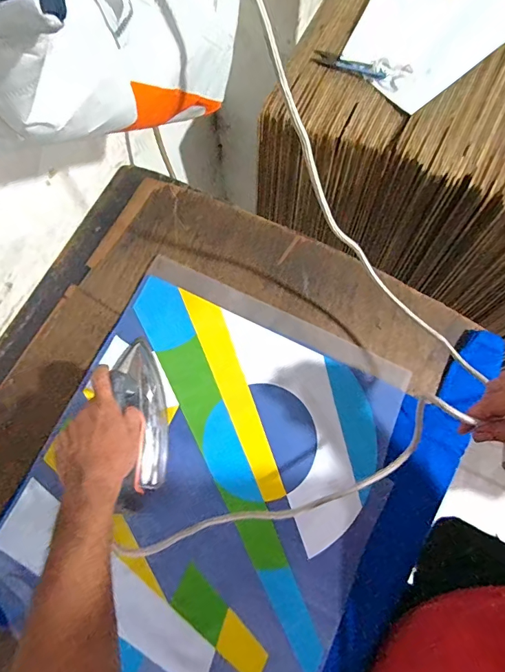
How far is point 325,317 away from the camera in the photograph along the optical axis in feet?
1.986

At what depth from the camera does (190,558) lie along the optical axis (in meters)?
0.524

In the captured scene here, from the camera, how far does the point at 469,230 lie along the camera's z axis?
2.337 feet

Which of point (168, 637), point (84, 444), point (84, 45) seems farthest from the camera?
point (168, 637)

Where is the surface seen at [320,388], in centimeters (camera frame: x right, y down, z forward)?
(9.7, 7.4, 58.0)

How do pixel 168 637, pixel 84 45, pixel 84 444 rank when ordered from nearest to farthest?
1. pixel 84 45
2. pixel 84 444
3. pixel 168 637

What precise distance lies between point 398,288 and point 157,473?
0.428 m

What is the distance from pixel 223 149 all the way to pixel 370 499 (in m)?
0.860

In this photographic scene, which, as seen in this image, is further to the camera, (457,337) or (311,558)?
(457,337)

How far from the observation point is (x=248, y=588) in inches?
20.57

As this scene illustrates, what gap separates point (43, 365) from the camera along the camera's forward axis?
1.955ft

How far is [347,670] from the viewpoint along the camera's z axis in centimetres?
50.4

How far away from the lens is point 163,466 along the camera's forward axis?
552mm

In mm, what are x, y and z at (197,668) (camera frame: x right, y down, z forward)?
(-67, 406, 499)

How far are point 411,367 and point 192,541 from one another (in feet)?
1.244

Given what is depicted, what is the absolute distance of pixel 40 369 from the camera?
1.950 feet

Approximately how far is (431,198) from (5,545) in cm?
81.2

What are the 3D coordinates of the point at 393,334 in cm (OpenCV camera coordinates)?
(20.7, -0.3, 60.0)

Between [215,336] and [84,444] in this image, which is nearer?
[84,444]

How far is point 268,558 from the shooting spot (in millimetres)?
528

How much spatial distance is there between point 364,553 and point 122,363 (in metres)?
0.420

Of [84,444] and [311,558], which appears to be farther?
[311,558]

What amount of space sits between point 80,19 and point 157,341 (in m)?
0.422
